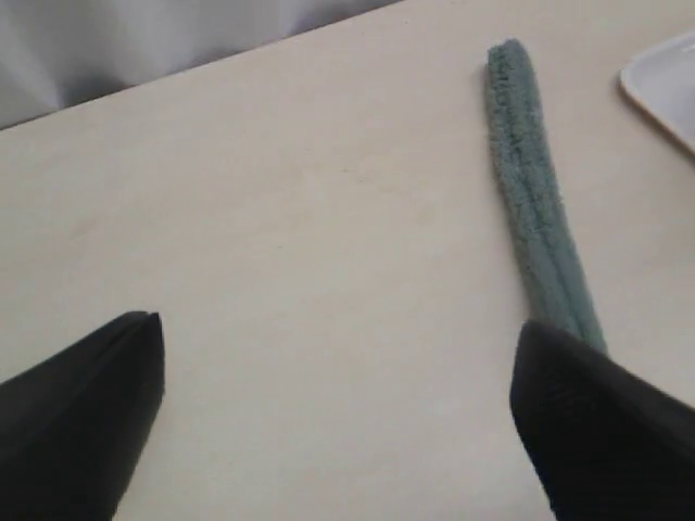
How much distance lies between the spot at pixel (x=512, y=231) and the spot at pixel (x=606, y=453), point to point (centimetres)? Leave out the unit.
26.3

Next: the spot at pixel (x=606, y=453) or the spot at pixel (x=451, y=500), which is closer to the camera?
spot at pixel (x=606, y=453)

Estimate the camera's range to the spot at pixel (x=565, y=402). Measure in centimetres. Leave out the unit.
9.0

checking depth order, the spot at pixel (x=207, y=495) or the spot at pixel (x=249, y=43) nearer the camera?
spot at pixel (x=207, y=495)

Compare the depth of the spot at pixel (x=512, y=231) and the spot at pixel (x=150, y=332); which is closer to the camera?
spot at pixel (x=150, y=332)

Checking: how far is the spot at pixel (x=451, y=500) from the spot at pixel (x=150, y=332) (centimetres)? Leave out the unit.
20.5

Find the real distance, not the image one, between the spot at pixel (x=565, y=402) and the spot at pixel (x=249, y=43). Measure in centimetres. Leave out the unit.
42.1

